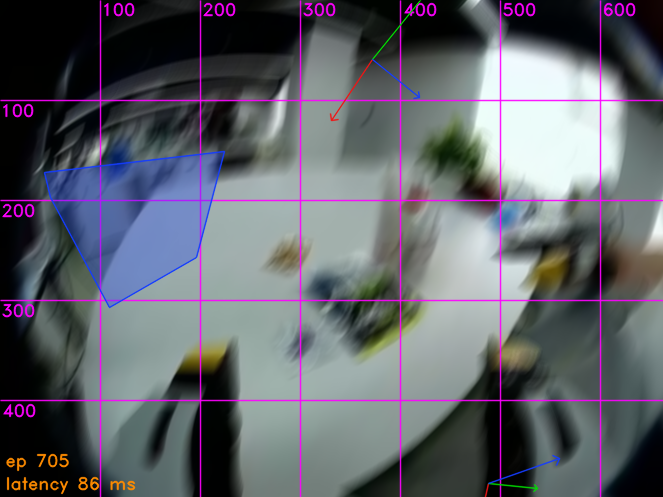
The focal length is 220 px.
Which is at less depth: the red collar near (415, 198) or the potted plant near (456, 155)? the red collar
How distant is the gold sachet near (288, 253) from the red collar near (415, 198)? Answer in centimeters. 24.0 cm
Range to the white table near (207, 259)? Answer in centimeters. 33.7 cm
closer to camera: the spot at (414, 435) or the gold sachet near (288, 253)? the spot at (414, 435)
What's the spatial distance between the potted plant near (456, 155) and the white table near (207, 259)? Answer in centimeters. 99.9 cm
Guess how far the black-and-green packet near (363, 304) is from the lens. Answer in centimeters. 29.7 cm
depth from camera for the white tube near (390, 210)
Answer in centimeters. 31.9 cm
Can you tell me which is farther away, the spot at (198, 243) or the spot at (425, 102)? the spot at (425, 102)
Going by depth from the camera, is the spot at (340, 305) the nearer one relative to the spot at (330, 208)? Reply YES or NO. YES
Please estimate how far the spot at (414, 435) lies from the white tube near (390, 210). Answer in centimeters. 29.2 cm
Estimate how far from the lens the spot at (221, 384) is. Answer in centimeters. 6.6 cm
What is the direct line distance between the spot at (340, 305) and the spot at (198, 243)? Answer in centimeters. 32.9 cm
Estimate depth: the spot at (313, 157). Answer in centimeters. 271.8 cm
